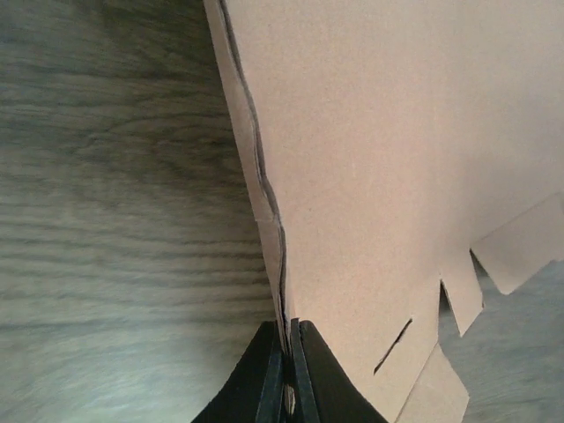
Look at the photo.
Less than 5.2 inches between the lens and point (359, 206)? no
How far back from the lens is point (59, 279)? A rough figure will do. about 8 inches
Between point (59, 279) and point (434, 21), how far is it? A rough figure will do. about 14 inches
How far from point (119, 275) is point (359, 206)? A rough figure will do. about 6 inches
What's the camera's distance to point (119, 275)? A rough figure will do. about 8 inches
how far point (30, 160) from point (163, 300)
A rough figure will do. about 4 inches
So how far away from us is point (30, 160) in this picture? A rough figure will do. about 7 inches
